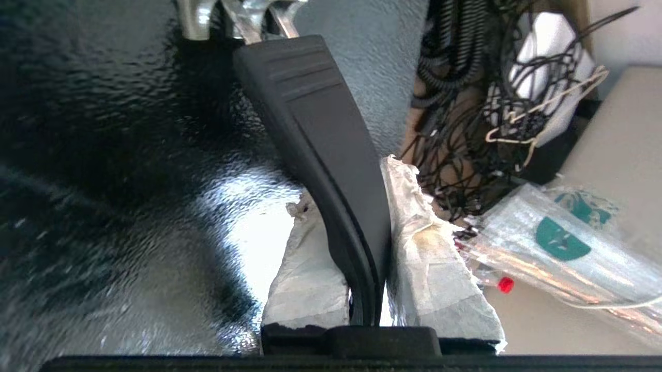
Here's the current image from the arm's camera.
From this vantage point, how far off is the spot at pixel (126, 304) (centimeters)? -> approx. 26.3 cm
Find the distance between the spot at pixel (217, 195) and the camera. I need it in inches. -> approx. 11.0 in
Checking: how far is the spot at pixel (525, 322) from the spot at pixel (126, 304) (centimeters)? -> approx. 74.0 cm
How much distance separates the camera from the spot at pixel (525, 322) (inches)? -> approx. 27.5 in
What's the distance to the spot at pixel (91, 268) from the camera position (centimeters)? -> approx. 23.5 cm
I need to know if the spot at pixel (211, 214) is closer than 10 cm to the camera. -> no
